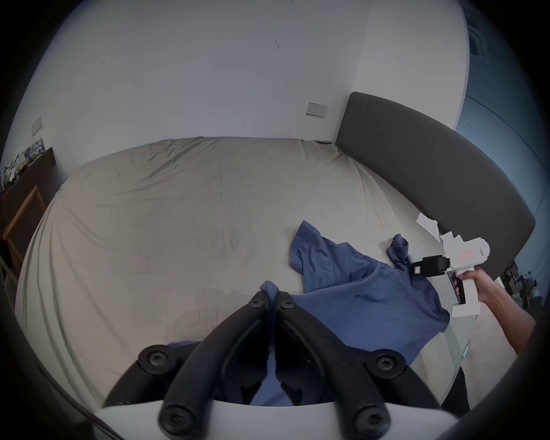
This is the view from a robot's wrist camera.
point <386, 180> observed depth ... 86.2 cm.
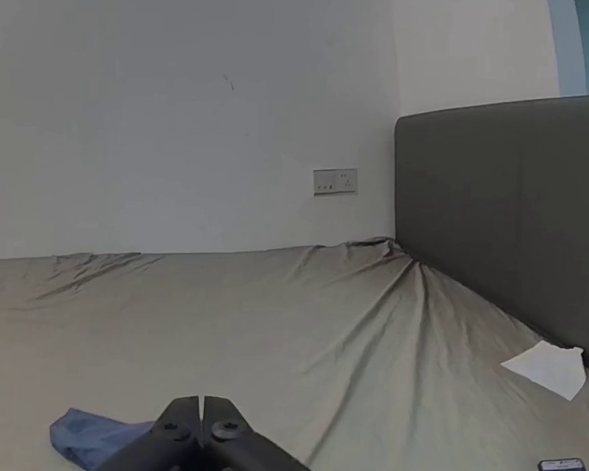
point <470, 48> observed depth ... 100.4 cm.
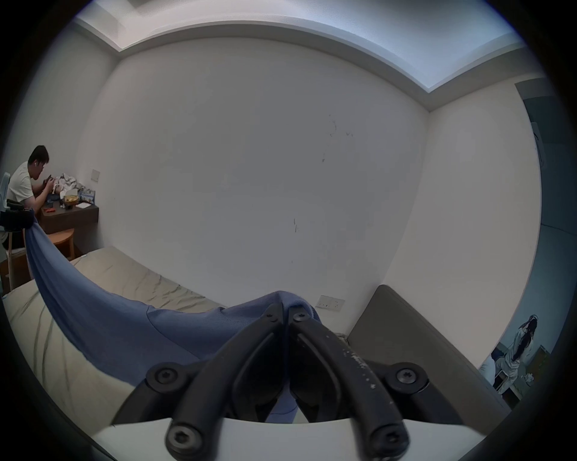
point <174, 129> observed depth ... 78.1 cm.
